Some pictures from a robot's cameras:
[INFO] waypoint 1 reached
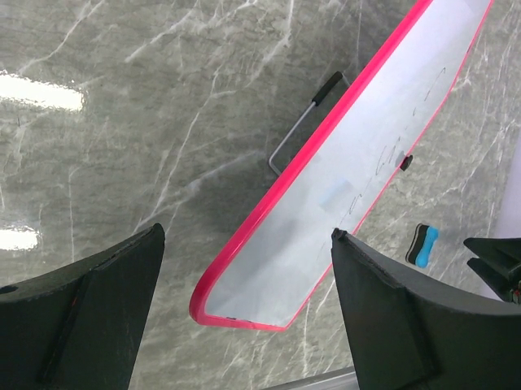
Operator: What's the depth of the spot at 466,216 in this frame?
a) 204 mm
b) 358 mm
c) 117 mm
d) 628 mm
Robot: d
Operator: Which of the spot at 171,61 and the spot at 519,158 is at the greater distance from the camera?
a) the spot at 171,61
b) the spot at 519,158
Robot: b
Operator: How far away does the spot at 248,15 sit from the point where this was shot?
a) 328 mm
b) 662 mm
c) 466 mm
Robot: a
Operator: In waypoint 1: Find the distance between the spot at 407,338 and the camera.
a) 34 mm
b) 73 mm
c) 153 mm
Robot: b
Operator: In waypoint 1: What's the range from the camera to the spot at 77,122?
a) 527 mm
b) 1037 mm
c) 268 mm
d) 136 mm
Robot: c
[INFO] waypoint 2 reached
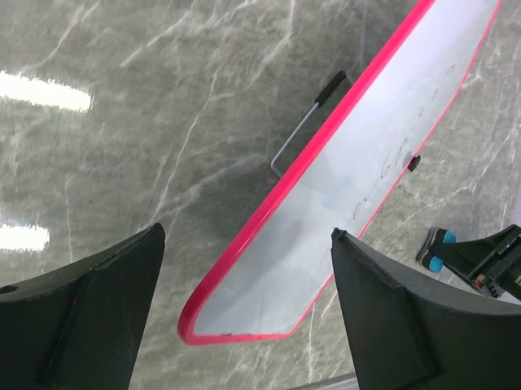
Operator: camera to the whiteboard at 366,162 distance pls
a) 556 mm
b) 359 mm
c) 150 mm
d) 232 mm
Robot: d
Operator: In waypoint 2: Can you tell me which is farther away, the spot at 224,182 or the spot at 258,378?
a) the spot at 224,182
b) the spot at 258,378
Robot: b
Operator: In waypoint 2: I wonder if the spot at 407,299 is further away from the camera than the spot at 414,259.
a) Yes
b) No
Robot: b
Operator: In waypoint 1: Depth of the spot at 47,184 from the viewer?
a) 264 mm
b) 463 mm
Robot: a
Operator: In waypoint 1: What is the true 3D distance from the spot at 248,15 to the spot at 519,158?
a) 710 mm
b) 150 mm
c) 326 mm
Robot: a
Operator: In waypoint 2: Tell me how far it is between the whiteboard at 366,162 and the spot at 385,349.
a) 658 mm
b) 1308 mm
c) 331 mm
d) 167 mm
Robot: d
